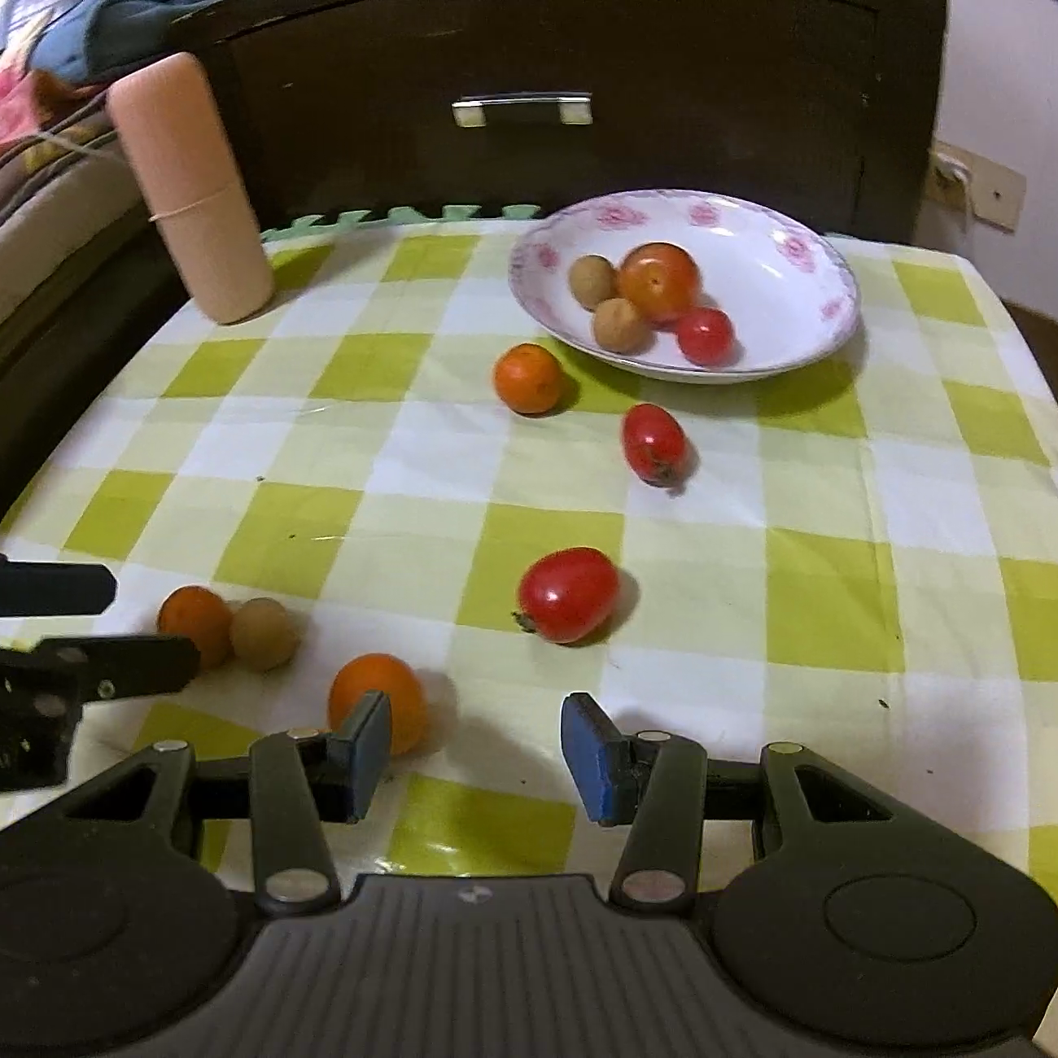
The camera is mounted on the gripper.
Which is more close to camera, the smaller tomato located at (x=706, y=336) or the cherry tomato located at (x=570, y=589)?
cherry tomato
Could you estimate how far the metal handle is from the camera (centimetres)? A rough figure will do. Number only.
31
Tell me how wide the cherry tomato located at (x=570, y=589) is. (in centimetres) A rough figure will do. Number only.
3
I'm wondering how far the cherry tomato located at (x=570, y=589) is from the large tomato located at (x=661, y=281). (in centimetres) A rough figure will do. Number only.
16
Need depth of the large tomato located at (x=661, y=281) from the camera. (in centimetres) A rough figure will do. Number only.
25
